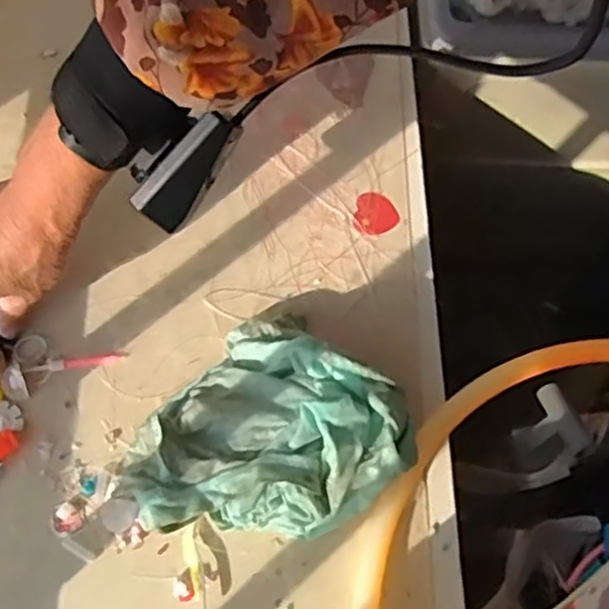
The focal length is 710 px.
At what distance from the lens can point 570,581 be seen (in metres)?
0.509

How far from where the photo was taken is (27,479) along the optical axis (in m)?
0.439

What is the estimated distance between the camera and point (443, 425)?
0.472 m

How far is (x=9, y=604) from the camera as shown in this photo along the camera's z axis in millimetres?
419

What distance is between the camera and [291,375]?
43.7cm

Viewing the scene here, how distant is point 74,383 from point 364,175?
0.255 metres

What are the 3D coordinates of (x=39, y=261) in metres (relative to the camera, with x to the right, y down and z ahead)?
(-0.153, -0.025, 0.395)

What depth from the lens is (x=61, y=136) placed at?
0.349 m

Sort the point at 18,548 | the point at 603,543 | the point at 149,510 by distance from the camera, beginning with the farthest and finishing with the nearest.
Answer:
the point at 603,543, the point at 18,548, the point at 149,510

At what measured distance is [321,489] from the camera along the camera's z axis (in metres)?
0.410

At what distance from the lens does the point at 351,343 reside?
1.610ft

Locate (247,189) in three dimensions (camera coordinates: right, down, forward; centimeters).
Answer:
(-4.3, -8.5, 51.6)

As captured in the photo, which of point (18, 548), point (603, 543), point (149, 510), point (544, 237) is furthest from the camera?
point (544, 237)

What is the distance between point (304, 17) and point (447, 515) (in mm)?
316

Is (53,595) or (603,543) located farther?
(603,543)

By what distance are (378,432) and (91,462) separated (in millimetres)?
181

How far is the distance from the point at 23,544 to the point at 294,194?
29.5 centimetres

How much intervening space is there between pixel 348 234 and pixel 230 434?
175 mm

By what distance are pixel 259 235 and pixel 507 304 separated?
54.9 cm

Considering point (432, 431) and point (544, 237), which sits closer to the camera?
point (432, 431)

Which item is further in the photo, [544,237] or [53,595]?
[544,237]

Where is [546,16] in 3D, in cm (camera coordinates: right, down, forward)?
(18.2, -22.0, 54.6)

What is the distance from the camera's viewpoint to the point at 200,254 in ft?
1.639
